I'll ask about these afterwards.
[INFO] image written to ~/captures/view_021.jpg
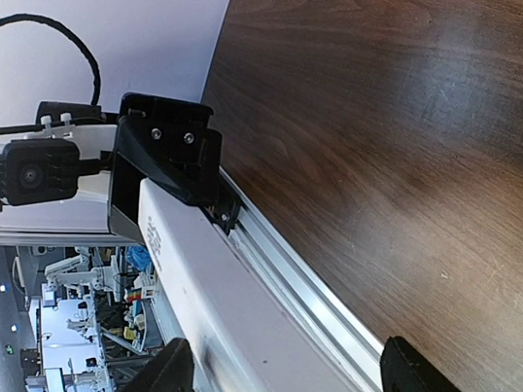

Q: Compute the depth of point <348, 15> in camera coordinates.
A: 298 millimeters.
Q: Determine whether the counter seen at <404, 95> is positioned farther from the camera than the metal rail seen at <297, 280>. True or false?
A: False.
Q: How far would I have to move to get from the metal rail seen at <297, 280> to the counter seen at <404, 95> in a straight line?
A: 228 millimeters.
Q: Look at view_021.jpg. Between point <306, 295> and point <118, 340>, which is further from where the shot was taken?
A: Point <118, 340>.
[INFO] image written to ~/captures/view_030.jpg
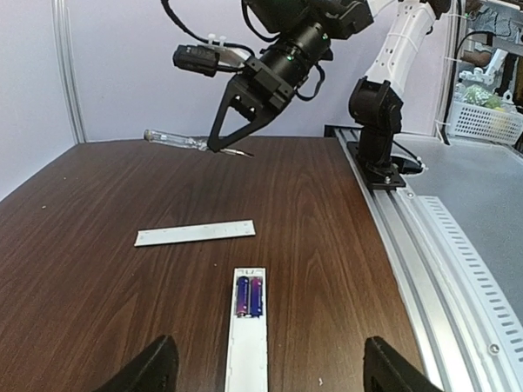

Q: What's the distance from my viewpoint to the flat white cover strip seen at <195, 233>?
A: 358 millimeters.
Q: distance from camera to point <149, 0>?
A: 579 millimeters.
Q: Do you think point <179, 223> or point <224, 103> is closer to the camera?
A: Point <224, 103>.
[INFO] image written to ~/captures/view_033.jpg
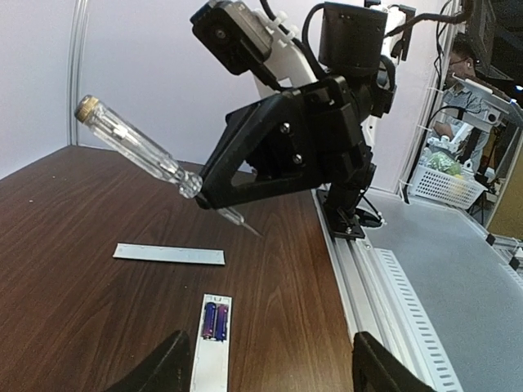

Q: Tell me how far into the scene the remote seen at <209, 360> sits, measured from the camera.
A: 207 millimeters.
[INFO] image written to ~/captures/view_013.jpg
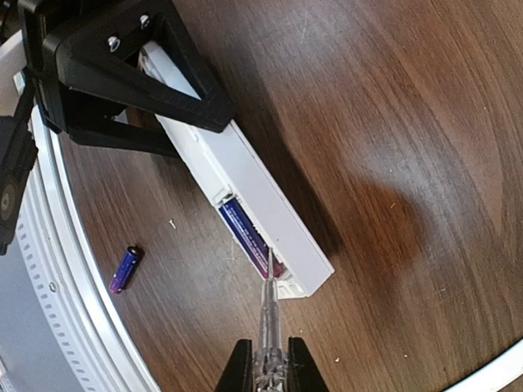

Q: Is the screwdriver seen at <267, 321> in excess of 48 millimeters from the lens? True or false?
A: True.
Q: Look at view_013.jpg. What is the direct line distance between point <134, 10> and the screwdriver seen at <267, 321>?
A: 140 millimeters.
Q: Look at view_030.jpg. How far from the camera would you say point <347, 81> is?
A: 652 millimeters.
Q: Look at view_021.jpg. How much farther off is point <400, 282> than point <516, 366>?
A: 92 millimeters.
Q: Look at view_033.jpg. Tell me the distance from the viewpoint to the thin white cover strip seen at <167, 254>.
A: 348 millimeters.
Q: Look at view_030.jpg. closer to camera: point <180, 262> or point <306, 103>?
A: Point <180, 262>.
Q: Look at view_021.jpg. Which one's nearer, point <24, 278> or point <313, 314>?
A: Point <313, 314>.
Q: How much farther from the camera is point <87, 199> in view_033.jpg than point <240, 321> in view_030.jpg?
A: 203 millimeters.
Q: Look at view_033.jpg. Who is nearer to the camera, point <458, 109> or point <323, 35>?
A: Point <323, 35>.
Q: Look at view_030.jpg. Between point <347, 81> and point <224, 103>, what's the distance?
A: 452 millimeters.
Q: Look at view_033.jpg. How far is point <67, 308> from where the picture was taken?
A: 228 millimeters.
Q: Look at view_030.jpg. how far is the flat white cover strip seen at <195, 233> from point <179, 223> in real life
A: 35 millimeters.
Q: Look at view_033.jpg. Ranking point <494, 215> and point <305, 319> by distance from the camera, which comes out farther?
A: Point <494, 215>.
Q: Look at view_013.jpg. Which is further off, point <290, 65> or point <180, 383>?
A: Point <180, 383>.
